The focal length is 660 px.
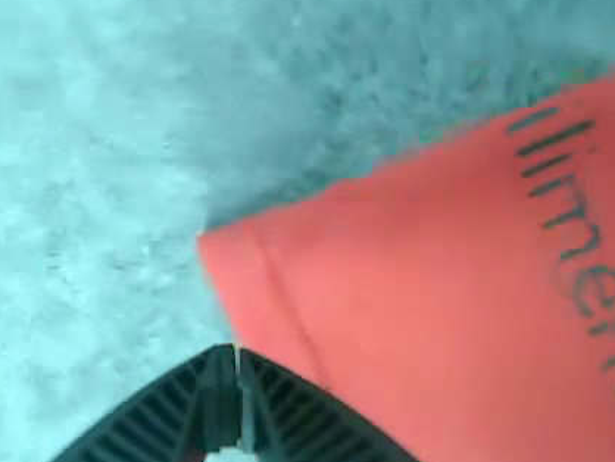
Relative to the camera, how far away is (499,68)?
0.17 metres

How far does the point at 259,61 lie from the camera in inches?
6.66

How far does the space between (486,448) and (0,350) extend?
0.438ft

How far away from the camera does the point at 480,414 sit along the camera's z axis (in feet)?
0.51

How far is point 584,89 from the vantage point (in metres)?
0.16

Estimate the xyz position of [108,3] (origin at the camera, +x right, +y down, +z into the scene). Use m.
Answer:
(-0.050, -0.057, 0.168)

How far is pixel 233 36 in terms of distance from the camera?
0.552ft

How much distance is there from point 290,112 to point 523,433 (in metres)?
0.10

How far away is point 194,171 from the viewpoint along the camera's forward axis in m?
0.17

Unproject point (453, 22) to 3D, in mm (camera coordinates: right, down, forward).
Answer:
(35, -50, 164)

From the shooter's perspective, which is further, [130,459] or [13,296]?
[13,296]

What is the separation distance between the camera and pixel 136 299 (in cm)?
18.0

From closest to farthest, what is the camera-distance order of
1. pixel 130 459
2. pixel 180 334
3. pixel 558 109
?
1. pixel 130 459
2. pixel 558 109
3. pixel 180 334

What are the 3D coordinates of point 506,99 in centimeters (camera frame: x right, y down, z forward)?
(4.8, -3.2, 16.5)

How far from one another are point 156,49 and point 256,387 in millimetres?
96

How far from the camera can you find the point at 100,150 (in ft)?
0.58

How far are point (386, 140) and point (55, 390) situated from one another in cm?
11.6

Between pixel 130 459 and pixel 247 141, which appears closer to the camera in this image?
pixel 130 459

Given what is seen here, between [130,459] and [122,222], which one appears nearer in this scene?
[130,459]

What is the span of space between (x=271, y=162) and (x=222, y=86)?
0.02 m

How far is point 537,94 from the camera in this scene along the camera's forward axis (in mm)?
164

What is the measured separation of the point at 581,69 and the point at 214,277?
0.10 metres

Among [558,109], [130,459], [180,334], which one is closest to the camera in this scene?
[130,459]
